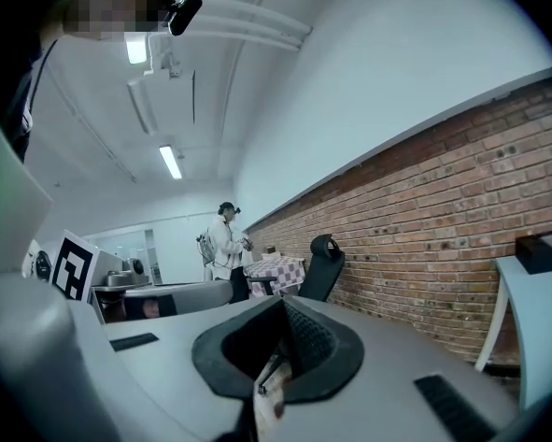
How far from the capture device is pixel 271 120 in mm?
1542

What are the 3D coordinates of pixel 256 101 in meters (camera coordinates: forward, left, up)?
(1.802, 0.316, 1.833)

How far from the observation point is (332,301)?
4.075 ft

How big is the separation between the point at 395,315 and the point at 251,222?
2665mm

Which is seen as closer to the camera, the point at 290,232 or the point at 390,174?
the point at 390,174

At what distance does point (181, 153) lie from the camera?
2.346m

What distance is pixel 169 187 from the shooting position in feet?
11.401

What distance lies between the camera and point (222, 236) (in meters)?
1.543

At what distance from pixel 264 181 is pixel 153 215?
11.320 feet

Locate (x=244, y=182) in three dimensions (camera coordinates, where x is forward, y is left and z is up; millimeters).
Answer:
(2969, 686, 827)

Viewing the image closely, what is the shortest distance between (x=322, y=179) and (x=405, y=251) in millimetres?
747

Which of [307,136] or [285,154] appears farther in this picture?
[285,154]

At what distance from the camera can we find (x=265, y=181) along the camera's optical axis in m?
1.950

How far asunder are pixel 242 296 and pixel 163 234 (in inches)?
127.23

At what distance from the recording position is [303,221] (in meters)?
1.539

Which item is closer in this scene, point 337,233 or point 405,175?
point 405,175

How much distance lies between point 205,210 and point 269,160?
2849 millimetres

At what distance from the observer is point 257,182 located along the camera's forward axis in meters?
2.261

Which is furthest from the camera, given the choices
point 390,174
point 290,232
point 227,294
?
point 290,232

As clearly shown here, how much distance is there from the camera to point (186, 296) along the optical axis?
0.101 m

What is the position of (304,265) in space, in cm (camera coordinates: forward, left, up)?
(160.0, -34.2, -53.2)

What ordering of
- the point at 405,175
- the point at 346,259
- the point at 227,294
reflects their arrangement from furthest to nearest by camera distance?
the point at 346,259, the point at 405,175, the point at 227,294

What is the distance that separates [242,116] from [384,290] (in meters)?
2.887
